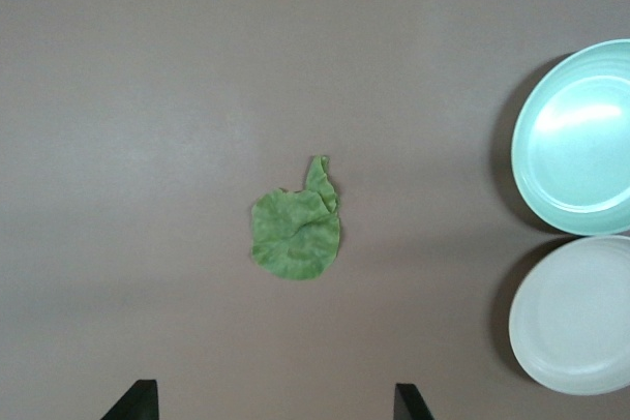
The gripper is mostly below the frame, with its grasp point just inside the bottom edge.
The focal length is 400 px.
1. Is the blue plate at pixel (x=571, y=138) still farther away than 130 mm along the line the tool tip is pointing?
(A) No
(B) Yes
B
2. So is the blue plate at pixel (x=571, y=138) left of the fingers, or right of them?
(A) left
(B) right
B
